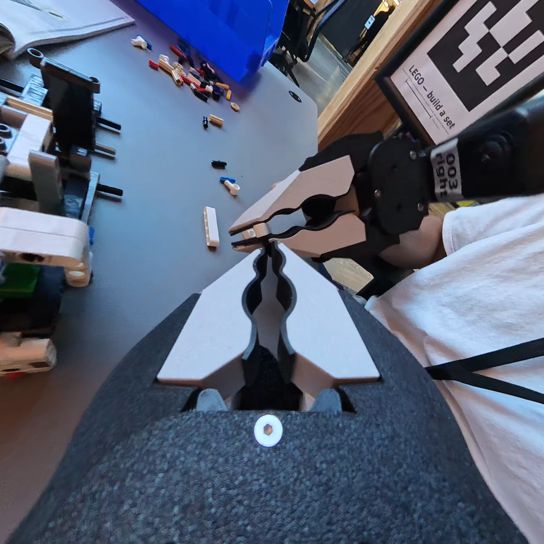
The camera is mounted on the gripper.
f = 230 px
What's the z-distance of the blue bin located at 229,35 from the camera? A rough figure will do. Tell me briefly.
About 32cm.
How far is the spare white beam located at 211,226 from where the picture was taken? A rough figure will do. Tell me briefly.
Its depth is about 19cm.
camera-to-point 490,409 minus camera-to-point 242,244? A rough figure will do. Tell me briefly.
Roughly 5cm farther from the camera.
Which is at a greater distance from the camera, point 248,266 or point 240,348? Tell me briefly.
Looks like point 248,266.
What depth would a depth sensor at the camera report for point 254,279? A rough figure will do. Tell me briefly.
It's roughly 10cm from the lens.
How far does the camera sit from point 299,232? A rough figure will do. Tell me briefly.
Estimated at 16cm.
